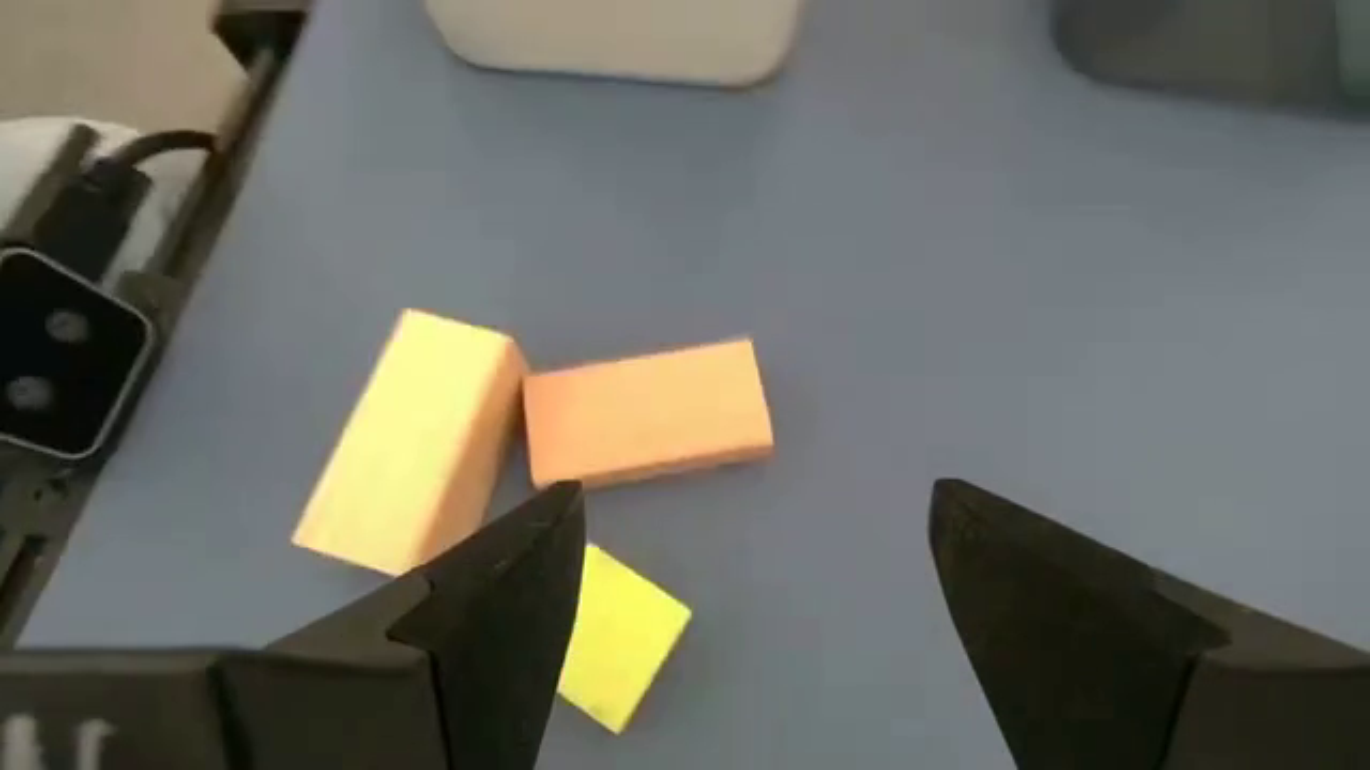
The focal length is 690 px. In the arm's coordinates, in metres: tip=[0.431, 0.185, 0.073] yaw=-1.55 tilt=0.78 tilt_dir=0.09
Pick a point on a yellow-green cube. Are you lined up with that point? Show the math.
Yellow-green cube: at (630, 617)
Spot straight below the gripper: (751, 575)
Gap right in the image ≈ -0.027 m
Gap up in the image ≈ -0.010 m
Image right, in the arm's axes = (cos(yaw), sin(yaw)) = (cos(-1.55), sin(-1.55)) = (0.021, -1.000)
Image up, in the arm's axes = (-sin(yaw), cos(yaw)) = (1.000, 0.021)
Move = gap right × image right + gap up × image up = -0.027 × (0.021, -1.000) + (-0.010) × (1.000, 0.021) = (-0.011, 0.027) m
Target = tip + move = (0.431, 0.185) + (-0.011, 0.027) = (0.420, 0.212) m
Distance to move = √((-0.011)² + 0.027²) = 0.029 m
Lined up (within 0.02 m)? 0.029 ≥ 0.02, so no
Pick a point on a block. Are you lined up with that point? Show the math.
Block: at (407, 482)
Spot straight below the gripper: (751, 575)
Gap right in the image ≈ -0.075 m
Gap up in the image ≈ 0.017 m
Image right, in the arm's axes = (cos(yaw), sin(yaw)) = (cos(-1.55), sin(-1.55)) = (0.021, -1.000)
Image up, in the arm's axes = (-sin(yaw), cos(yaw)) = (1.000, 0.021)
Move = gap right × image right + gap up × image up = -0.075 × (0.021, -1.000) + 0.017 × (1.000, 0.021) = (0.015, 0.075) m
Target = tip + move = (0.431, 0.185) + (0.015, 0.075) = (0.446, 0.260) m
Distance to move = √(0.015² + 0.075²) = 0.076 m
Lined up (within 0.02 m)? 0.076 ≥ 0.02, so no
